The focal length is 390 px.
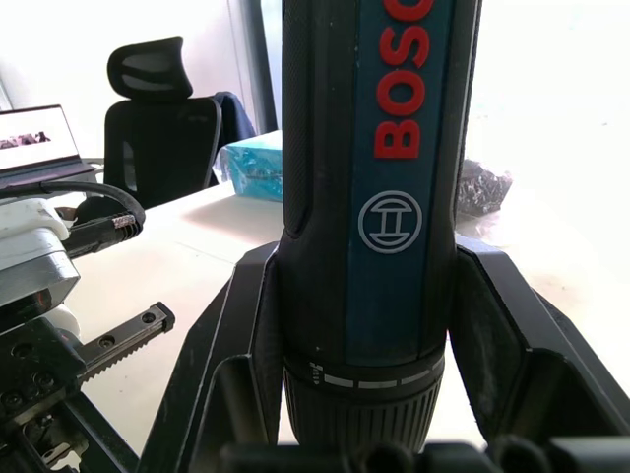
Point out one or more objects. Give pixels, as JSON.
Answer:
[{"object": "black office chair", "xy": [162, 117]}]

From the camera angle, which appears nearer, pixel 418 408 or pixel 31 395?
pixel 418 408

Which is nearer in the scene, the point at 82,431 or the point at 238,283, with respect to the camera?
the point at 238,283

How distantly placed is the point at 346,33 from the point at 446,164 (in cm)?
2.7

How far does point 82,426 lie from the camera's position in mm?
134

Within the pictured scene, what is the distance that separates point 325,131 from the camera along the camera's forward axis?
0.211 ft

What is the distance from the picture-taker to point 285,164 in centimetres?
7.2

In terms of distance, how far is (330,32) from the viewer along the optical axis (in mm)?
61

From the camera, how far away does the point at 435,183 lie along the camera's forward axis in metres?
0.066

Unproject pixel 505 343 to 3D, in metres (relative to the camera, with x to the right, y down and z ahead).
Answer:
(0.031, 0.018, 0.061)

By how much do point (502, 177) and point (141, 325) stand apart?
414 mm

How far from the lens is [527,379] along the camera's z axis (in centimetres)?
5.9

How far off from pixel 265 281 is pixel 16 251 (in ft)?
0.251

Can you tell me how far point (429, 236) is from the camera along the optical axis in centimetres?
6.9

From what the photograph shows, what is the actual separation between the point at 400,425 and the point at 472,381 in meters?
0.020

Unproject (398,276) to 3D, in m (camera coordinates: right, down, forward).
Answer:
(0.015, 0.008, 0.071)

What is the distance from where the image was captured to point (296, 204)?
0.234 ft
